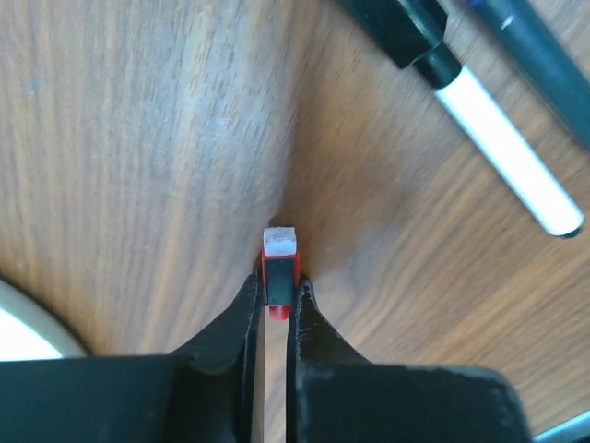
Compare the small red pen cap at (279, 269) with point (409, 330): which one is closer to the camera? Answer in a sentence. Of the small red pen cap at (279, 269) and point (409, 330), the camera is closer to the small red pen cap at (279, 269).
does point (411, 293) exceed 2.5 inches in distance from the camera Yes.
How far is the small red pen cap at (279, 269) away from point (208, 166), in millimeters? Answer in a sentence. As the crow flies, the small red pen cap at (279, 269) to point (208, 166) is 43 millimeters.
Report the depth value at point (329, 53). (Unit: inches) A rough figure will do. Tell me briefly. Looking through the camera, point (329, 53) is about 4 inches away.
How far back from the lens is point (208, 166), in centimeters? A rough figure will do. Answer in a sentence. Seen from the camera, point (208, 166) lies at a depth of 12 centimeters.
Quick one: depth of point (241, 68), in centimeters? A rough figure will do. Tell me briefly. The distance between the lens and point (241, 68) is 10 centimeters.
